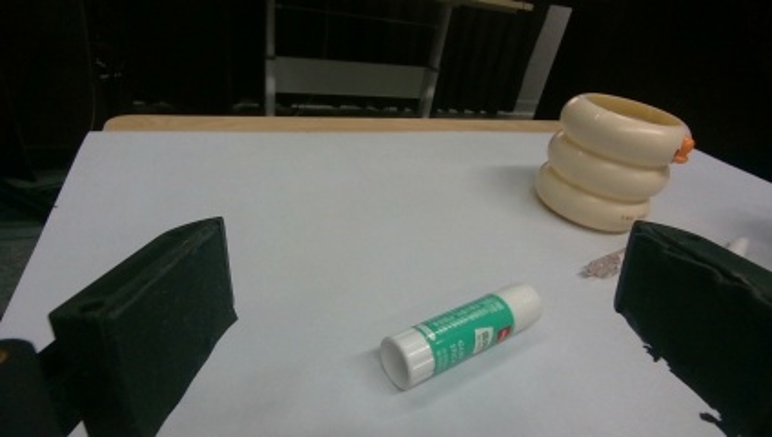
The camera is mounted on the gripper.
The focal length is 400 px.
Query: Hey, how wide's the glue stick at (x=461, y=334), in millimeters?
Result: It measures about 24 millimeters.
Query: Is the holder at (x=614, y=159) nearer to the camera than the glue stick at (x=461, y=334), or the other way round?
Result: It's the glue stick.
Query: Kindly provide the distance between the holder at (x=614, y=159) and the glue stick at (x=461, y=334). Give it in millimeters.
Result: It's about 218 millimeters.
